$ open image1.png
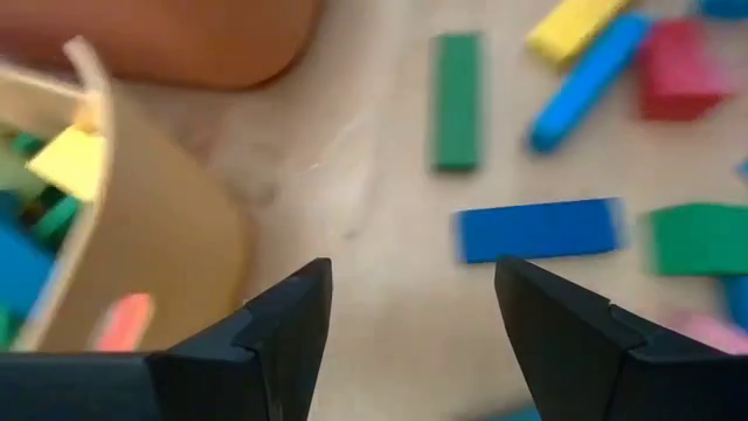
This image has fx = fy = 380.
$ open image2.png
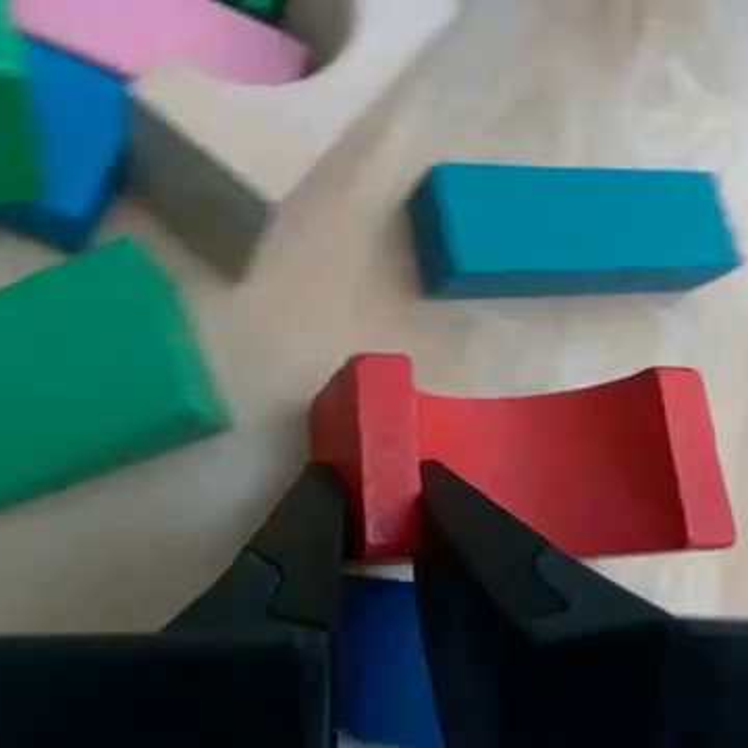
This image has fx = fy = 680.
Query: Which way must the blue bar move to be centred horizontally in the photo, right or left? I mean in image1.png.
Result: left
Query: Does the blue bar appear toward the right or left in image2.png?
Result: right
